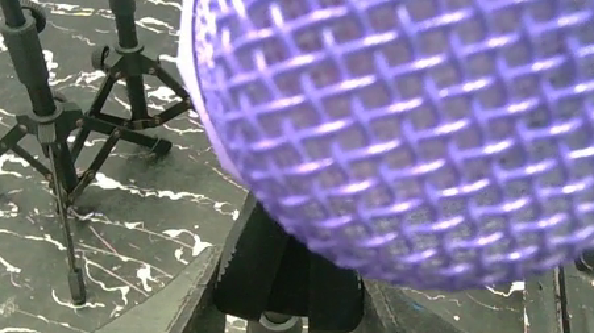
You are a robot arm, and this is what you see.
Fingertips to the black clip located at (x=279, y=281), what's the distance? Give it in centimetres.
3.0 centimeters, roughly.
